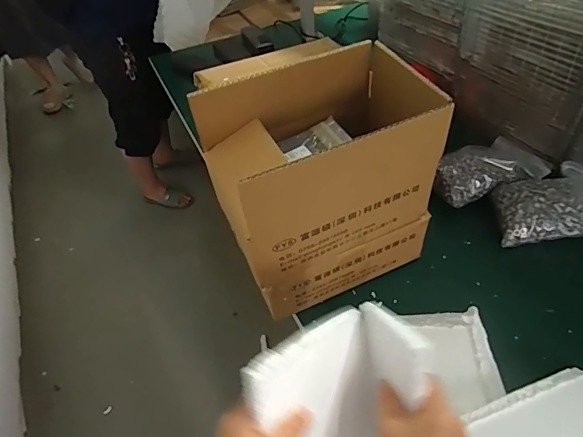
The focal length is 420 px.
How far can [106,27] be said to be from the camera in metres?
1.487

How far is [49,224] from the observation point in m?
1.873

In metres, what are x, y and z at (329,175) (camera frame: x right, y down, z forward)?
(0.041, -0.046, 0.445)

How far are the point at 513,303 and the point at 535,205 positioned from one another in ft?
0.576

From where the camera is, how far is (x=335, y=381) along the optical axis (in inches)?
15.32

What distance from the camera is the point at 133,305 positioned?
5.987 feet

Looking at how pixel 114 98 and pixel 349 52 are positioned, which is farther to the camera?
pixel 114 98

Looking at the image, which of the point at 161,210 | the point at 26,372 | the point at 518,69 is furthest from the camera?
the point at 161,210

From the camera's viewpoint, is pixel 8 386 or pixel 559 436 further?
pixel 8 386

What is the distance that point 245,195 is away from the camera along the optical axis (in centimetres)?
41.8

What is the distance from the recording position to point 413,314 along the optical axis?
612 mm

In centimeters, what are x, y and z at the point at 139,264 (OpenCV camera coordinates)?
(-67.6, 20.4, 188.4)

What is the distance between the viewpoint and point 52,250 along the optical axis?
182.9cm

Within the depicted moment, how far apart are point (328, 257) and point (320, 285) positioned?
68 millimetres

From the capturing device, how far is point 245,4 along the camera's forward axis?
164.8cm

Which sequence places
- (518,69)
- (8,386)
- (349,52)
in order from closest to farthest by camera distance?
(349,52)
(518,69)
(8,386)

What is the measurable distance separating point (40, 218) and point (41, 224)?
3.0 cm

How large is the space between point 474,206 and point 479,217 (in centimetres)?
2.3

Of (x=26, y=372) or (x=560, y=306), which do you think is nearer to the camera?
(x=560, y=306)

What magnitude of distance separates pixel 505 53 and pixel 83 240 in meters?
1.762

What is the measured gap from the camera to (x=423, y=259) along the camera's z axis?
0.691 metres

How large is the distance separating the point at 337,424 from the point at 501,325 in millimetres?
342

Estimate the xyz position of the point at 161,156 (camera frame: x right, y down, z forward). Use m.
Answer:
(-0.651, -0.313, 2.112)
